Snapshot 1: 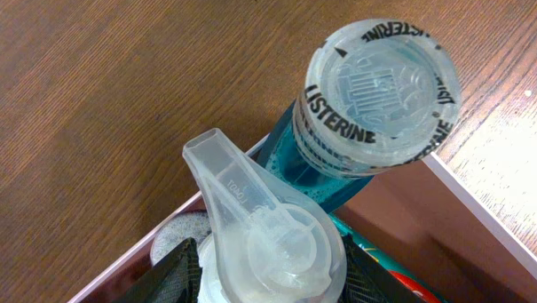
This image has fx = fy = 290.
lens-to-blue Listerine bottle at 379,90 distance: 2.2in
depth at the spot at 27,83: 9.9in
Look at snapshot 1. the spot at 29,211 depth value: 9.2in
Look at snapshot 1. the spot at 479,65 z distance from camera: 9.2in
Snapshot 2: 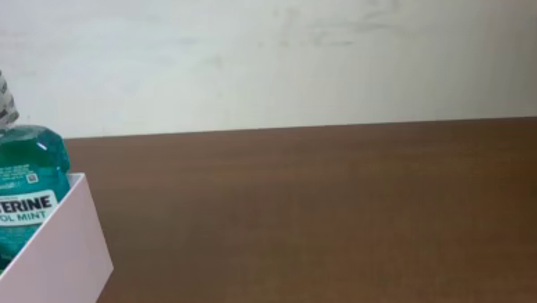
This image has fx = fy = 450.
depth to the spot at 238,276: 14.6in
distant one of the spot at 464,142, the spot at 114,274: the spot at 464,142
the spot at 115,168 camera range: 22.0in
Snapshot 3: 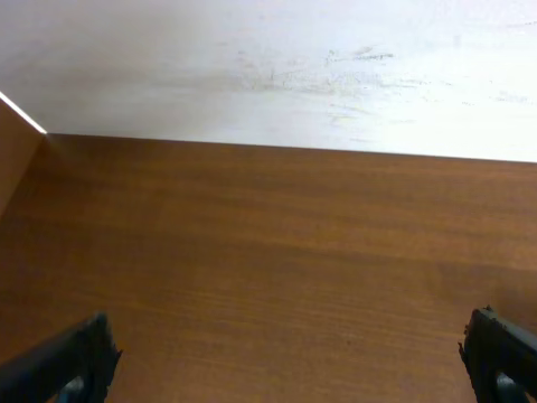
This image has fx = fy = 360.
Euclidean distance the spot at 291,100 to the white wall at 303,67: 2.2in
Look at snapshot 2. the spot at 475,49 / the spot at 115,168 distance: 19.1in
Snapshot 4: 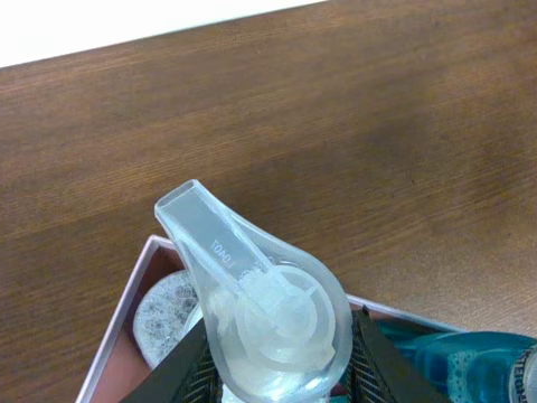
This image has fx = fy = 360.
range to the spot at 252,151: 11.4in
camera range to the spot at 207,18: 13.1in
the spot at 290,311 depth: 3.2in
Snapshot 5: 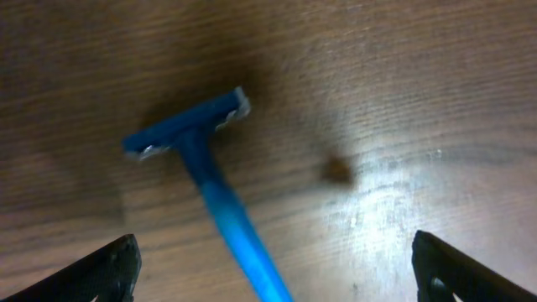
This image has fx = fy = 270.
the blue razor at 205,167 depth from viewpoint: 3.9in
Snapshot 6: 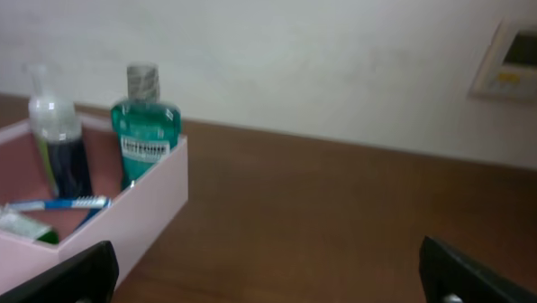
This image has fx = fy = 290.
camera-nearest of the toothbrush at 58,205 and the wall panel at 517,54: the toothbrush
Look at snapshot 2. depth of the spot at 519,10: 22.0in
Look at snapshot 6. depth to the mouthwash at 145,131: 12.4in
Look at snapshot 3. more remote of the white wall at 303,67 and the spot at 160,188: the spot at 160,188
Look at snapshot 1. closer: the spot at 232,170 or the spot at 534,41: the spot at 232,170
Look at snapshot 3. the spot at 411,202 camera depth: 18.3in
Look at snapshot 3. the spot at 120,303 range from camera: 18.8in
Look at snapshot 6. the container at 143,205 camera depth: 11.1in
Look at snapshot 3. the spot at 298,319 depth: 16.7in
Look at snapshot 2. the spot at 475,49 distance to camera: 23.0in
